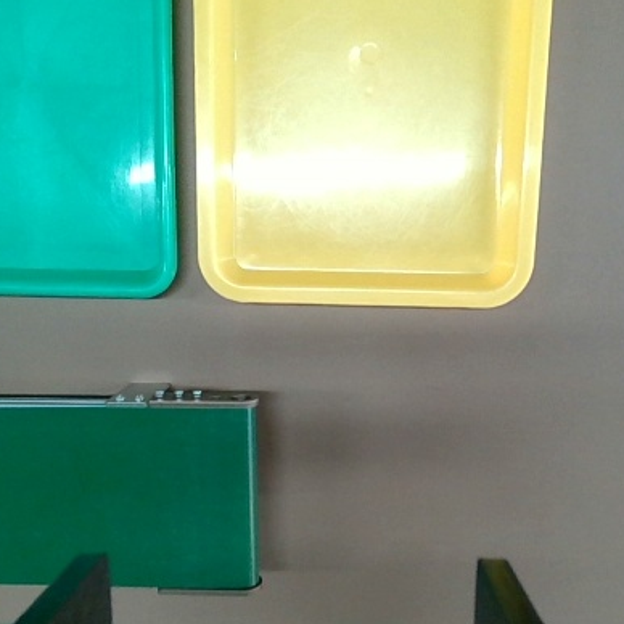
**Question:** How far in the gripper's pointing direction does the yellow tray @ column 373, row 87 lie beyond the fingertips?
**Answer:** 357 millimetres.

**Question:** Give the vertical distance between the gripper's pointing direction and the yellow tray in the hand-mounted camera view.
**Answer:** 226 millimetres up.

**Question:** Does the yellow tray lie left or right of the jaws?
**Answer:** Right.

